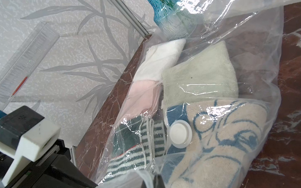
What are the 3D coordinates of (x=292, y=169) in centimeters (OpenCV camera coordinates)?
(19.9, 9.9, 18.8)

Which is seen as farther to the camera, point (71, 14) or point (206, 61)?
point (71, 14)

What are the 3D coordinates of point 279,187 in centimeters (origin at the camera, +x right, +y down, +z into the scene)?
(18.2, 12.3, 18.7)

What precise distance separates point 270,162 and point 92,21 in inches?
31.97

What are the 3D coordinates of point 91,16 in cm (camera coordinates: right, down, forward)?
(-28.8, -35.2, 70.1)

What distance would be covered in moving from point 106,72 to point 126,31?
0.244m

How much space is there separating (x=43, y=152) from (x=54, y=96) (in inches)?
24.51

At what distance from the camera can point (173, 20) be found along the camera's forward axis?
0.497 m

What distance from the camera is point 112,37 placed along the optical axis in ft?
2.519

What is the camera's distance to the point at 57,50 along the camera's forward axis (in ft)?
2.153

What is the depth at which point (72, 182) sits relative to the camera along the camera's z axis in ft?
0.627

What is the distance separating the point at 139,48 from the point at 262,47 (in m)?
0.584

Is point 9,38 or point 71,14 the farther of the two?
point 71,14

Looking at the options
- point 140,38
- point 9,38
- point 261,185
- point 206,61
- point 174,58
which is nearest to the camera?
point 261,185

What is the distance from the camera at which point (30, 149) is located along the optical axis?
148 mm

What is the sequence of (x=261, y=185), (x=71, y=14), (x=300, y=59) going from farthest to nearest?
(x=71, y=14)
(x=300, y=59)
(x=261, y=185)

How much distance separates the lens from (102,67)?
30.30 inches

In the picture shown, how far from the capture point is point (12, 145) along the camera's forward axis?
15.1cm

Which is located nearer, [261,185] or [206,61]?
[261,185]

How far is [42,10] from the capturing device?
0.607 metres

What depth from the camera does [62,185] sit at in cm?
17.7

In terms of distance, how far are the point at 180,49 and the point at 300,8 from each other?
10.94 inches

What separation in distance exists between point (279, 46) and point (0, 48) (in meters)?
0.894
